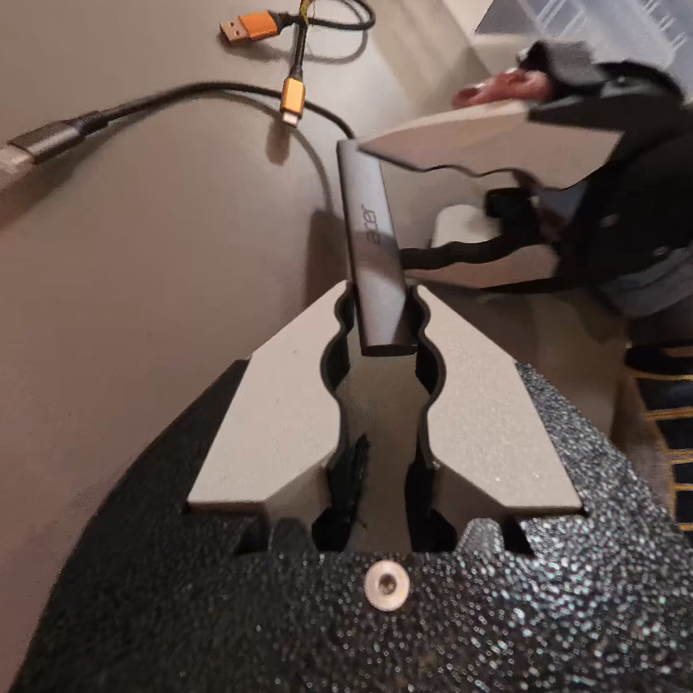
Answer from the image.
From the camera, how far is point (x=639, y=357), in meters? around 0.256 m
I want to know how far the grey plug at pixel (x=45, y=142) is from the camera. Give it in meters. around 0.150 m
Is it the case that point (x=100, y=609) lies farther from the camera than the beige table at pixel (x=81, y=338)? no
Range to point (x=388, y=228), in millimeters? around 160 mm
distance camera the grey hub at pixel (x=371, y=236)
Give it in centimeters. around 15.7 cm
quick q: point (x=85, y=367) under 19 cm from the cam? yes
